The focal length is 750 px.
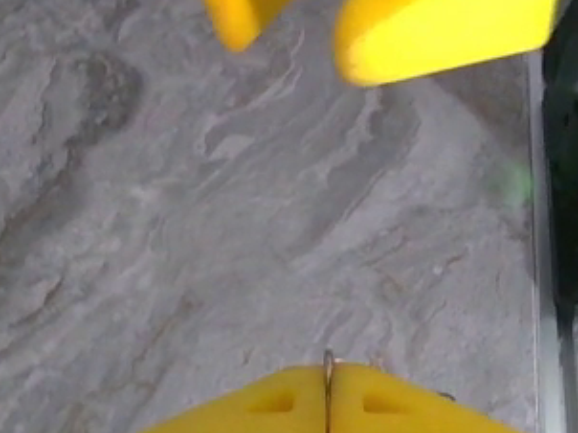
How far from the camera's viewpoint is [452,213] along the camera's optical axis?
46.4 centimetres

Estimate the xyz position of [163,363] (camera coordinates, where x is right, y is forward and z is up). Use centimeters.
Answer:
(-6.5, 40.5, -7.5)

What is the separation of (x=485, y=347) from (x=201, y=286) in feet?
0.524

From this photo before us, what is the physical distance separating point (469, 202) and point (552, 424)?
14.8cm

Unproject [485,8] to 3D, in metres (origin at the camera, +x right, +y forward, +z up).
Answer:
(0.028, 0.105, 0.030)

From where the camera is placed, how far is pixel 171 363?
40.5 centimetres

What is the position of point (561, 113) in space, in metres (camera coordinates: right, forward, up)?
(0.154, 0.414, 0.058)

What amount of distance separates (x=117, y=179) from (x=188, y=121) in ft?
0.232

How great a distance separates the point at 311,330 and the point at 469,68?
26.5 cm

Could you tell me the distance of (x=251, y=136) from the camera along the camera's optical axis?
52.5 centimetres

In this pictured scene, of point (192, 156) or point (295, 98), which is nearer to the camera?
point (192, 156)

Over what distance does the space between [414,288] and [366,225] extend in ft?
0.178

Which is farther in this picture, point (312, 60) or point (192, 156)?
point (312, 60)

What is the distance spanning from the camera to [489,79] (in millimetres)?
555

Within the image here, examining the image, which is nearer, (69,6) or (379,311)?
(379,311)

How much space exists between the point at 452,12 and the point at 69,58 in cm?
55.2

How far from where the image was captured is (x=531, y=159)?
492 mm

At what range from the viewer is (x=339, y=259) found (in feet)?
1.461

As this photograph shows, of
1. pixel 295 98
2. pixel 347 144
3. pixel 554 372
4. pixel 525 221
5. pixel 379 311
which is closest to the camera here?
pixel 554 372

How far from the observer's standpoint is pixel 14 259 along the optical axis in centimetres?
46.1

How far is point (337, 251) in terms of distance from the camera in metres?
0.449

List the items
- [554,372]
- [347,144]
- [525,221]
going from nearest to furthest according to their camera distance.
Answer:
[554,372]
[525,221]
[347,144]

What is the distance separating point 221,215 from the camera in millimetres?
475
